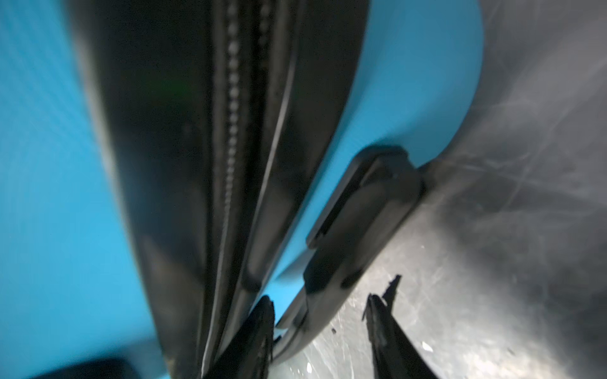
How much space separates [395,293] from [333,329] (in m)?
0.091

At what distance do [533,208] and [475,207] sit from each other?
0.063 feet

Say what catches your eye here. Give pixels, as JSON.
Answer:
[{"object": "black handle", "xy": [355, 214]}]

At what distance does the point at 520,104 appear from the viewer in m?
0.076

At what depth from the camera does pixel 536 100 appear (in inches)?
2.83

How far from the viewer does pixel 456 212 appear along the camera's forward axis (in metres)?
0.099

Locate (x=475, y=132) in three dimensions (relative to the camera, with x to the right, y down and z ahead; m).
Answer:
(0.077, -0.024, 0.090)

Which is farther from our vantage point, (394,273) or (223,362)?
(394,273)

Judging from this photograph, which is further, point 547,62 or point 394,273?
point 394,273

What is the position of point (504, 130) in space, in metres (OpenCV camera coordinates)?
(0.082, -0.022, 0.081)

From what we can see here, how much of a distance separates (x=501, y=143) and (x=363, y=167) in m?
0.065

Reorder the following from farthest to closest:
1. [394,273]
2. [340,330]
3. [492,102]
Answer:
[340,330], [394,273], [492,102]

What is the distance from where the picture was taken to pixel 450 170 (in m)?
0.100

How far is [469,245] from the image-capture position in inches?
3.74

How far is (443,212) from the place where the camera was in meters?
0.104

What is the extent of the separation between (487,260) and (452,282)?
0.021m

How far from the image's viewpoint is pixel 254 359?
7.5 cm

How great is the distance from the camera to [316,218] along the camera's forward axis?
0.263 feet
